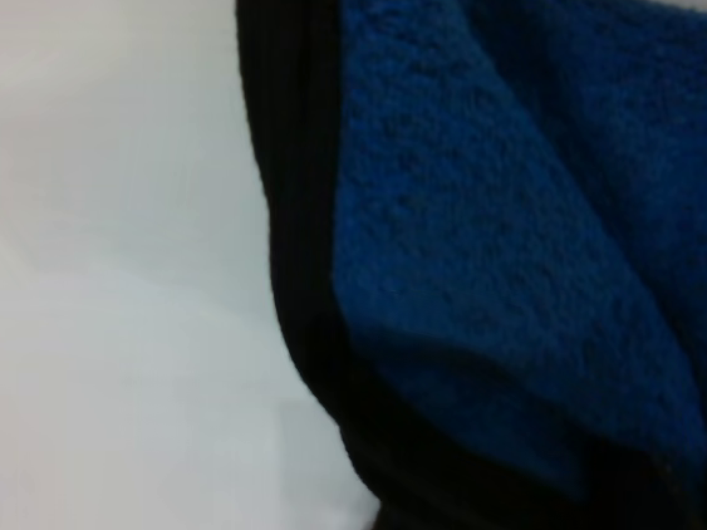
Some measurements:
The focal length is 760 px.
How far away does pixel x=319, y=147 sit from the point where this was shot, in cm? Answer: 12.7
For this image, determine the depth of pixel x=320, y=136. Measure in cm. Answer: 12.7
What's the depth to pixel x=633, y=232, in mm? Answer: 130
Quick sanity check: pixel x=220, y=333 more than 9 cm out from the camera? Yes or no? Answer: Yes.
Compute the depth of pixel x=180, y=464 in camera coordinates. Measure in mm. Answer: 146
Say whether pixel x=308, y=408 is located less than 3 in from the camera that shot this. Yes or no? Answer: No.
